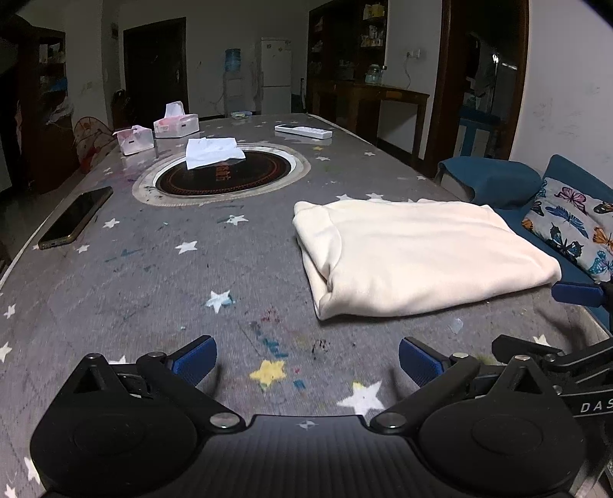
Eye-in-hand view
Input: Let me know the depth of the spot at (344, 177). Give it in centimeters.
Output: Roughly 43.5 cm.
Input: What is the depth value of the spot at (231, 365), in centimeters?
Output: The spot at (231, 365) sits about 17.3 cm away.
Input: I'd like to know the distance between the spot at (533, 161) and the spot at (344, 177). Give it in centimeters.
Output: Close to 169.8 cm.
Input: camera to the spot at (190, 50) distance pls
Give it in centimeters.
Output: Roughly 324.6 cm.
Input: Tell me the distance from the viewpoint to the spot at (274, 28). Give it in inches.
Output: About 133.2 in.
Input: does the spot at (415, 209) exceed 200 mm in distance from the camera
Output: yep
